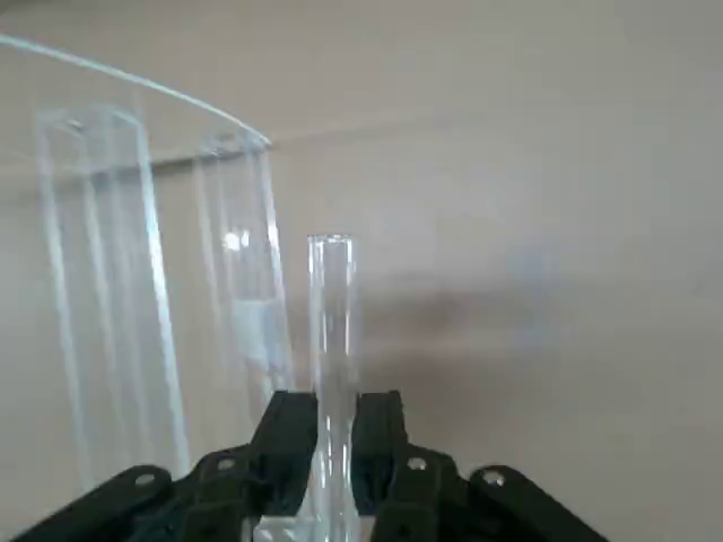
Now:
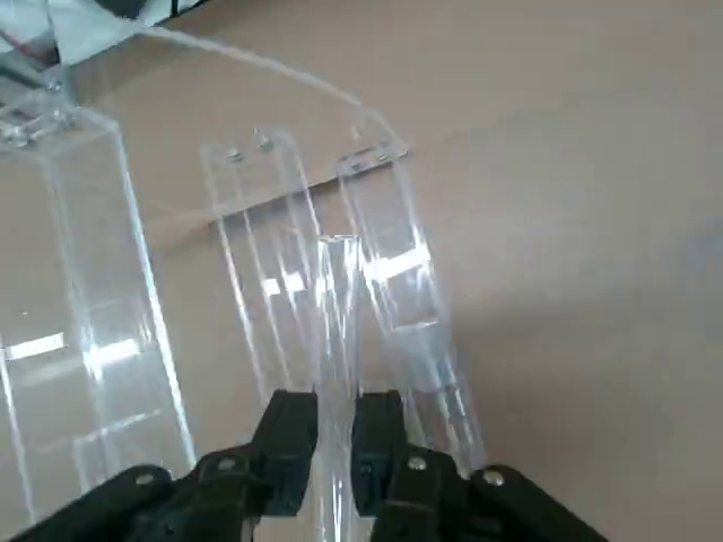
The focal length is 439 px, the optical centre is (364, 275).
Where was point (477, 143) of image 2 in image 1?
[326, 147]
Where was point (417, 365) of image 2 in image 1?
[248, 336]
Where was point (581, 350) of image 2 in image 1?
[384, 341]
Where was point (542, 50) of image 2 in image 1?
[394, 72]
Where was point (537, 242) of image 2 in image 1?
[363, 243]
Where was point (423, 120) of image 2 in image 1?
[282, 116]
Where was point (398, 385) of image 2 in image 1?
[230, 352]
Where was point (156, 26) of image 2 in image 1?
out of view
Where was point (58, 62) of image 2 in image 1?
out of view
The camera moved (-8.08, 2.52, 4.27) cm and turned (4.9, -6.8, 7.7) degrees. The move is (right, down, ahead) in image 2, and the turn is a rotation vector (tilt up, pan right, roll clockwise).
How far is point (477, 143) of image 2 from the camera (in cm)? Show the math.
Same point in image 1: (326, 147)
Lens distortion: small
Corrected for the turn = (326, 147) rotated by (-4.9, 6.8, -7.7) degrees = (364, 190)
Parallax in x = 364 - 477 = -113 px
Pixels from centre = 364 - 364 = 0 px
Depth = (focal length · move right - pixels from centre · move ahead) / parallax = (439 · (-8.08) - 0 · 4.27) / (-113) = (-3547.12 - 0) / (-113) = -3547.12 / (-113) = 31.4 cm
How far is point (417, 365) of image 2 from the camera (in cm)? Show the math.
Same point in image 1: (248, 336)
Lens distortion: small
Corrected for the turn = (248, 336) rotated by (-4.9, 6.8, -7.7) degrees = (312, 384)
Parallax in x = 312 - 417 = -105 px
Pixels from centre = 312 - 364 = -52 px
Depth = (focal length · move right - pixels from centre · move ahead) / parallax = (439 · (-8.08) - (-52) · 4.27) / (-105) = (-3547.12 - (-222.04)) / (-105) = -3325.08 / (-105) = 31.7 cm
